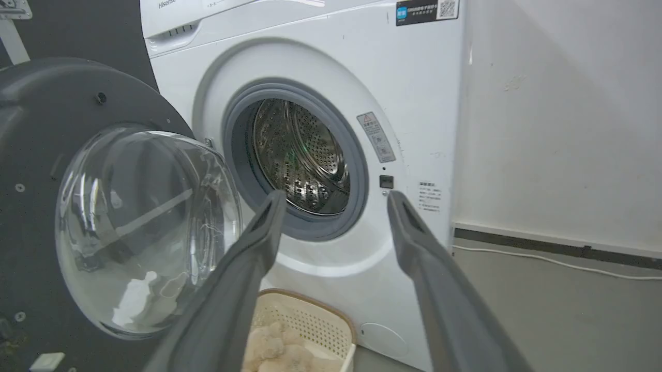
camera-nearest of the surface at (570,156) and the machine at pixel (414,104): The machine at pixel (414,104).
distance from camera to the surface at (568,73): 61.7 centimetres.
distance from camera to the surface at (610,273): 71.4 centimetres.
farther target (the surface at (538,255), the surface at (290,306)): The surface at (538,255).
